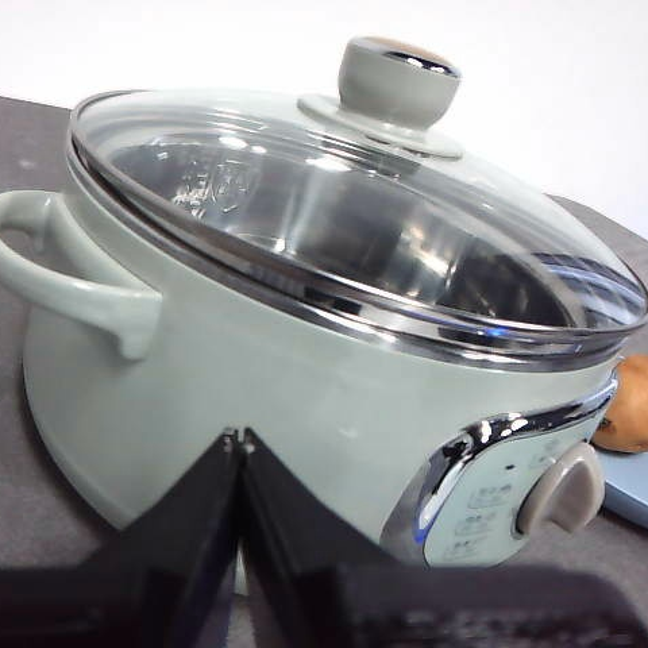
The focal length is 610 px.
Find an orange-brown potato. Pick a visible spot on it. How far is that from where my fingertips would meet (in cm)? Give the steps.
Where the fingertips would meet: pixel (237, 448), depth ~ 13.3 cm
Orange-brown potato: pixel (631, 428), depth ~ 38.8 cm
Ahead = object depth - fingertip depth = 38.8 - 13.3 = 25.5 cm
Right of the fingertips ~ 24.7 cm
Down from the fingertips ~ 3.9 cm
Distance = sqrt(ahead**2 + right**2 + down**2) = sqrt(25.5**2 + 24.7**2 + 3.9**2) = 35.7 cm
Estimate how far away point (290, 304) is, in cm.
16.9
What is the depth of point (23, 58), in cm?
68.5
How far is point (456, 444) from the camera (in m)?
0.190
